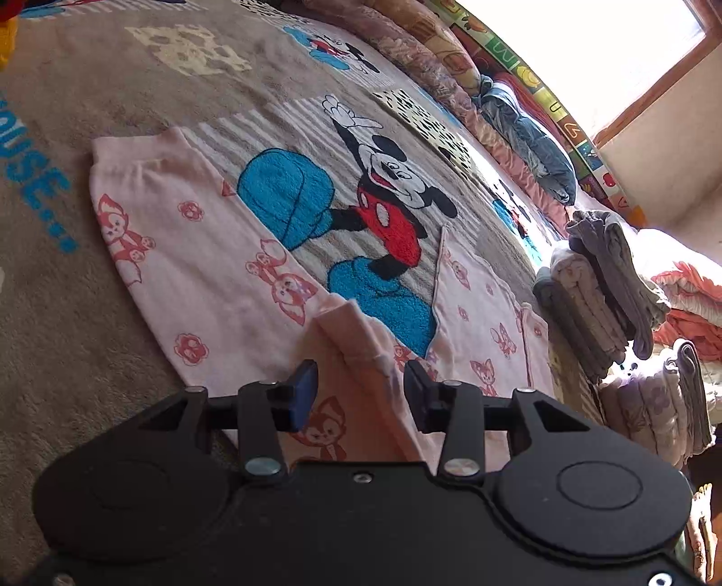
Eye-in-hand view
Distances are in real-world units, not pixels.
direct distance point x=257, y=218–point x=107, y=315 - 11.2 cm
point x=255, y=441 distance from point x=465, y=272 - 32.2 cm
est. distance point x=489, y=71 to point x=428, y=270 - 150.4 cm
depth reading for point x=107, y=315 - 12.0 cm
